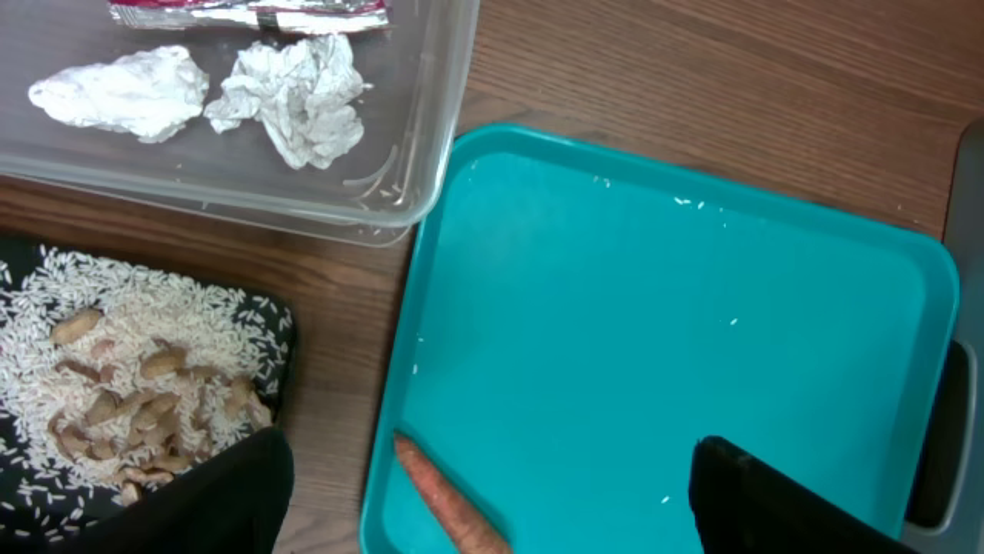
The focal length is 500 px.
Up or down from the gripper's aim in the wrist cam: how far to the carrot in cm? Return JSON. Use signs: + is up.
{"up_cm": -20}

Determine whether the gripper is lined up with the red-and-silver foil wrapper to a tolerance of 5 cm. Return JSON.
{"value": false}

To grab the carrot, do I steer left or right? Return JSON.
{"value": "left"}

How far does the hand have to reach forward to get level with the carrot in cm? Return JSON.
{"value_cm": 14}

